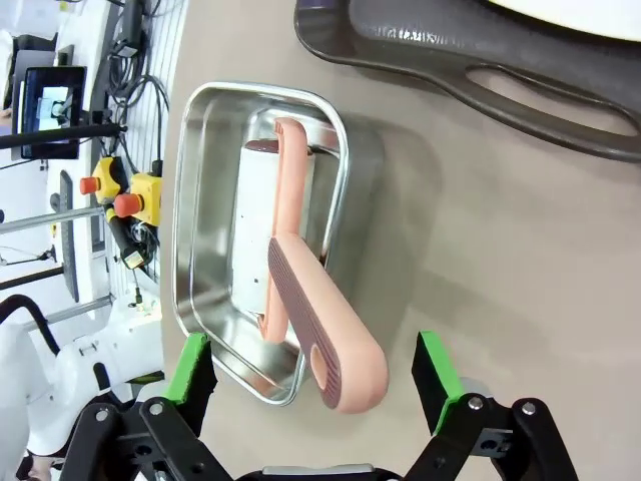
[INFO] the pan at 186,251 range from camera: 25.4 cm
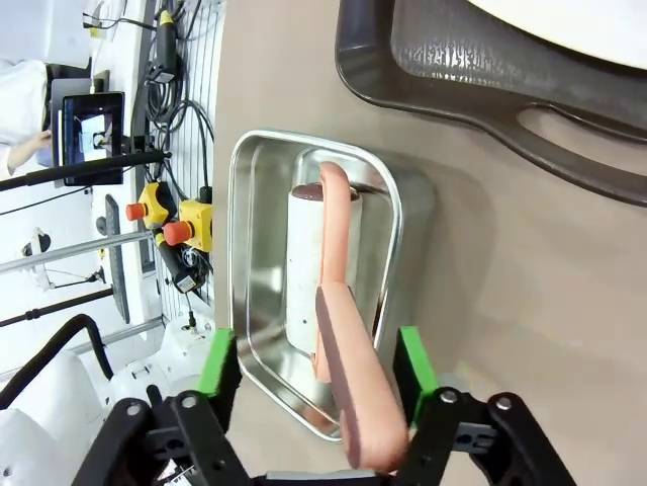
[INFO] the pink roller handle at 344,385 range from camera: 12.5 cm
